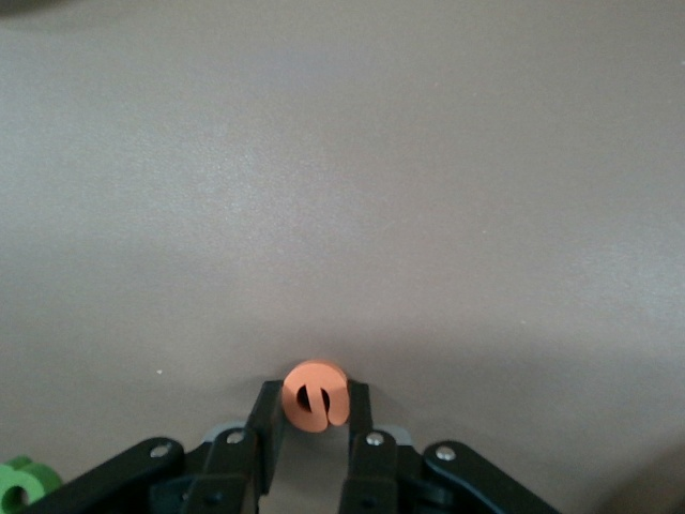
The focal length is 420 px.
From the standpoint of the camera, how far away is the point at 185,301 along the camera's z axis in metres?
0.166

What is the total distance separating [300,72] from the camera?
0.553 ft

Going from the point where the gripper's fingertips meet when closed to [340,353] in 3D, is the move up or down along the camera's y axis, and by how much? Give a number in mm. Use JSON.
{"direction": "up", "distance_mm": 23}

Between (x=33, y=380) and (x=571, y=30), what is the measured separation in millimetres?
258

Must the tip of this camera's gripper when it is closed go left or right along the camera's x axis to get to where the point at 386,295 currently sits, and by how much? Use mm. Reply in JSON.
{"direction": "right", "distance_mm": 27}

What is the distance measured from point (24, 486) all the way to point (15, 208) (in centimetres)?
11.0

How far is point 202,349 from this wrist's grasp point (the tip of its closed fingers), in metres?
0.052

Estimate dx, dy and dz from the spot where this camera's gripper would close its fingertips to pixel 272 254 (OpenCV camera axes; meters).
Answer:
(-0.018, -0.061, 0.001)

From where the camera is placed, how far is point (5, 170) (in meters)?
0.173

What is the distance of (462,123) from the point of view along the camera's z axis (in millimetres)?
164

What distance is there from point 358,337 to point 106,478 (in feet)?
0.298

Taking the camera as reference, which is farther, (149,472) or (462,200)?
(462,200)

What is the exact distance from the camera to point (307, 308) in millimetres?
163

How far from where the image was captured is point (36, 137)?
0.567 ft

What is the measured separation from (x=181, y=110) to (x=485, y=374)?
6.35 inches

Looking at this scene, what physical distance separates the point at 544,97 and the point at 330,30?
90 mm

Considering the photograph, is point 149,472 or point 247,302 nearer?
point 149,472

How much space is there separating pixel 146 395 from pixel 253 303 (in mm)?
57

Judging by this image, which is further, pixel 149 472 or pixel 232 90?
pixel 232 90

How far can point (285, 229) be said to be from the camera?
0.542 ft

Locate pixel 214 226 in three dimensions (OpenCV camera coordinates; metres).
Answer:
(-0.053, -0.013, 0.167)

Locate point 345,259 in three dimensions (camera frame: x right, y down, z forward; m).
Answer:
(0.000, 0.000, 0.163)

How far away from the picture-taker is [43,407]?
0.166m

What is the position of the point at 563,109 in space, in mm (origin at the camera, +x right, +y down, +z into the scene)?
(86, -59, 162)

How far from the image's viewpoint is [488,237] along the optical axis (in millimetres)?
161
